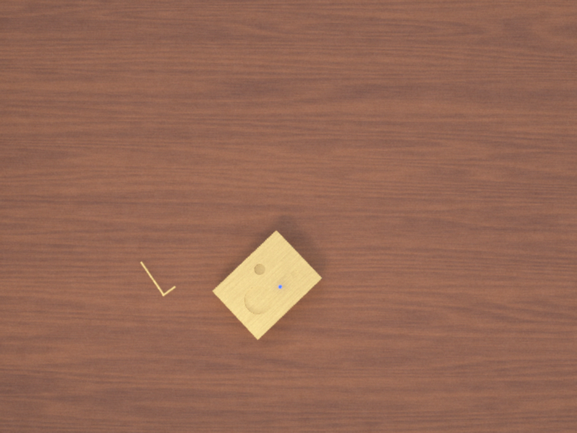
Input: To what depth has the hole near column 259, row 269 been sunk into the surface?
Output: 1.3 centimeters
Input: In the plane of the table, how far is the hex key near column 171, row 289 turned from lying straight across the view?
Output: 54 deg
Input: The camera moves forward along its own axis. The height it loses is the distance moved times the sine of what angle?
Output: 84 deg
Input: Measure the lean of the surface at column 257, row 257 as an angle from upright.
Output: 90 deg
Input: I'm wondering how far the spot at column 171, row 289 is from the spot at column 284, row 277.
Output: 15.8 centimeters
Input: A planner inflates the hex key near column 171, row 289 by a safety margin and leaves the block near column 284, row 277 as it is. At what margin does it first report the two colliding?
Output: 5.3 centimeters
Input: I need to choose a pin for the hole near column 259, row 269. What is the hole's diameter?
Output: 1.5 centimeters
